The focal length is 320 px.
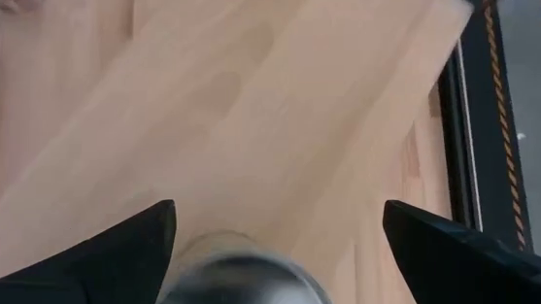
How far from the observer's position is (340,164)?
8.90 inches

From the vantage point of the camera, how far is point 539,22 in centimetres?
163.8

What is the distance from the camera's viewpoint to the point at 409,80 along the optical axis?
0.251 meters

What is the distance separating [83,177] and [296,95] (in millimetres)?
150

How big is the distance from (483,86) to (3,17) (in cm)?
58.7

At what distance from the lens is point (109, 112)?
0.197 meters

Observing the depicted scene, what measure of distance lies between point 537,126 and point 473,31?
55.81 inches

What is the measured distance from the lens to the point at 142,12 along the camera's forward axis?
1.191 ft

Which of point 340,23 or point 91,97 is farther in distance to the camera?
point 340,23

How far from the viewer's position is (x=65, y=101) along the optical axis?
0.328 metres

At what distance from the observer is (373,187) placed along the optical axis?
9.00 inches

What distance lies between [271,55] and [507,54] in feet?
5.844

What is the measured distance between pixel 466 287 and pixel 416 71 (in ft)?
0.706

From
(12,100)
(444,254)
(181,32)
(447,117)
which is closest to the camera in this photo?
(444,254)

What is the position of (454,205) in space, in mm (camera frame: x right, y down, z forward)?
(225, 66, 395)

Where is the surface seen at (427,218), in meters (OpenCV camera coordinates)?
(0.044, 0.018, 0.090)

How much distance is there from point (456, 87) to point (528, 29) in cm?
166.6

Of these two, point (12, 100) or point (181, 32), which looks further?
point (12, 100)

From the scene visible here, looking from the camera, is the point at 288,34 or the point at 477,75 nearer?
the point at 288,34

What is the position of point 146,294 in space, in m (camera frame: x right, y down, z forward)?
(-0.033, 0.038, 0.082)

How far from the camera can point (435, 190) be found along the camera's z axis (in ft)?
1.308

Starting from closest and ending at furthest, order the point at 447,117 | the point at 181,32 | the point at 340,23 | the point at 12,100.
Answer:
the point at 181,32
the point at 340,23
the point at 12,100
the point at 447,117

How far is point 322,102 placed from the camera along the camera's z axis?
231 millimetres
